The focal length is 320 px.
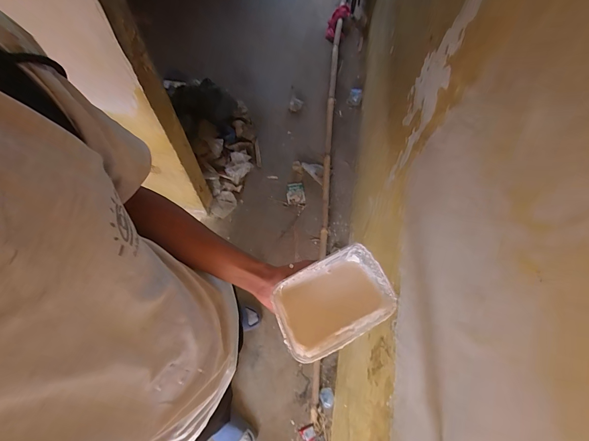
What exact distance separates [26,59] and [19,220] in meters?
0.118

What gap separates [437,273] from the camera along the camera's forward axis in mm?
604

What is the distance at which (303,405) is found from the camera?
131.6cm

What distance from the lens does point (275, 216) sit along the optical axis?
1651 millimetres

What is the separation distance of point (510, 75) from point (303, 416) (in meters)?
1.340

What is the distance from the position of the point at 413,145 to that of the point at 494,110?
0.321m

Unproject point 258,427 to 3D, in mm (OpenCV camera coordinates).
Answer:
(-146, 842, 1298)

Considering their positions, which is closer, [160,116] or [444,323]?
[444,323]

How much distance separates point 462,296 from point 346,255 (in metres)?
0.189

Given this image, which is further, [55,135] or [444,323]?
[444,323]

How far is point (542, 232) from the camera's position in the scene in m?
0.353

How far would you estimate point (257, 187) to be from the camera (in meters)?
1.687

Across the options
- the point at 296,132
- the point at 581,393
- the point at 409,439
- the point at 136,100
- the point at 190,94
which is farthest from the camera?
the point at 296,132

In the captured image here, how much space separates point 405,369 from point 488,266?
0.344m

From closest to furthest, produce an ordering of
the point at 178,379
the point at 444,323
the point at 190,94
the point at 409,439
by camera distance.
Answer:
the point at 178,379 → the point at 444,323 → the point at 409,439 → the point at 190,94

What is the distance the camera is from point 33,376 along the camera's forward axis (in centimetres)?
19.8

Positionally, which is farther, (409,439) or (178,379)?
(409,439)

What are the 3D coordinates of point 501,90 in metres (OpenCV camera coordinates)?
(0.312, -0.196, 0.482)

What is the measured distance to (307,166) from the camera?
5.479ft

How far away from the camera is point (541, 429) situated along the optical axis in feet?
1.007

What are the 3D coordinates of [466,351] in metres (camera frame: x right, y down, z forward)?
(0.249, 0.190, 0.464)

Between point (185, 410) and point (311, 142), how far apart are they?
4.859ft

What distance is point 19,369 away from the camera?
7.48 inches
